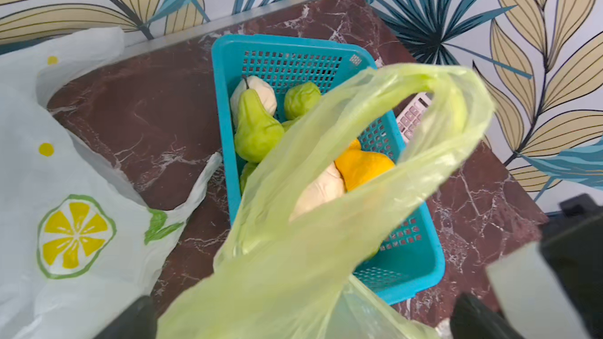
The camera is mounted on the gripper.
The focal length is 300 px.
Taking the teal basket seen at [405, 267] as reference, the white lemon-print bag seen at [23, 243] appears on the left side in the photo.
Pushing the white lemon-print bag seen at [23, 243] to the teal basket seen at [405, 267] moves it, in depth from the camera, farther
